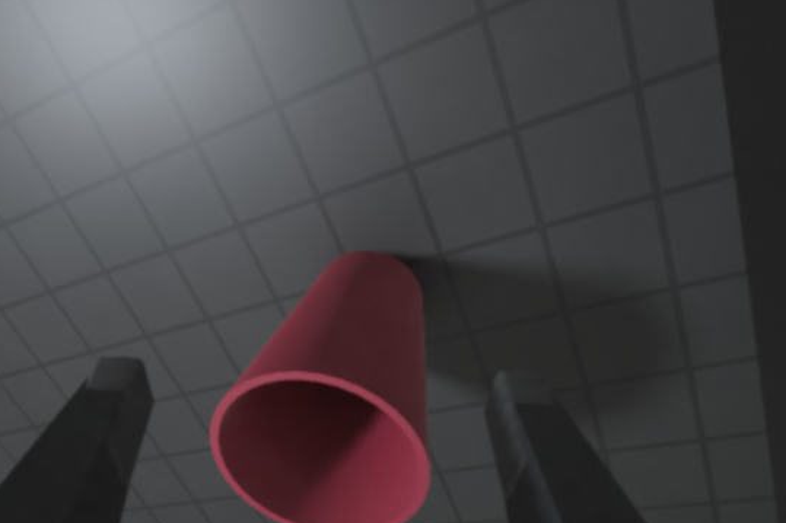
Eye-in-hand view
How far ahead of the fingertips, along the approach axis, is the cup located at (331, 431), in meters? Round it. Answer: 0.08 m
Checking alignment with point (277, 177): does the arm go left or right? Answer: left
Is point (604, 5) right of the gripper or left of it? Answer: right
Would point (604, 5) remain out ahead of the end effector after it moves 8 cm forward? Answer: yes
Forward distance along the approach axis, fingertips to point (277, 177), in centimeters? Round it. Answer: 17 cm
